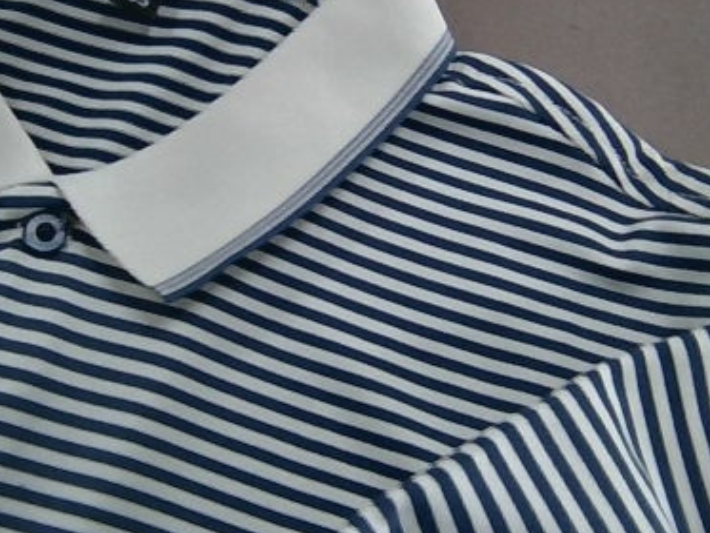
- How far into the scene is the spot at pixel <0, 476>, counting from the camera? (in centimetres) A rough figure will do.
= 20
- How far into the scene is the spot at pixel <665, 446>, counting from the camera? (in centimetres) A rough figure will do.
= 21
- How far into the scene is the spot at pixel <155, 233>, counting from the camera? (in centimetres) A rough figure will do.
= 22
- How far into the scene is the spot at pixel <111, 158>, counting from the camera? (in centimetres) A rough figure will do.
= 23
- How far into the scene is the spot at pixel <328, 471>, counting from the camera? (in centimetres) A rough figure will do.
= 21
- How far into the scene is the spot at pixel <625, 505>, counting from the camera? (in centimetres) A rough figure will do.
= 19
